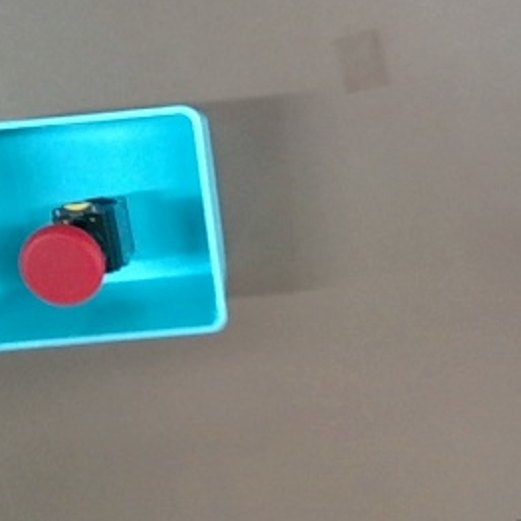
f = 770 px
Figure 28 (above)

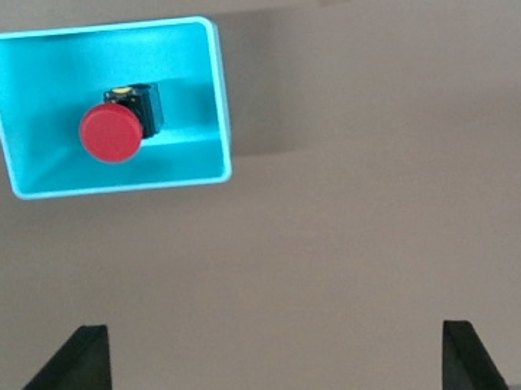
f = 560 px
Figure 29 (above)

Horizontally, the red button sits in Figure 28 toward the left.
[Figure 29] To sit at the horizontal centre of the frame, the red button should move right.
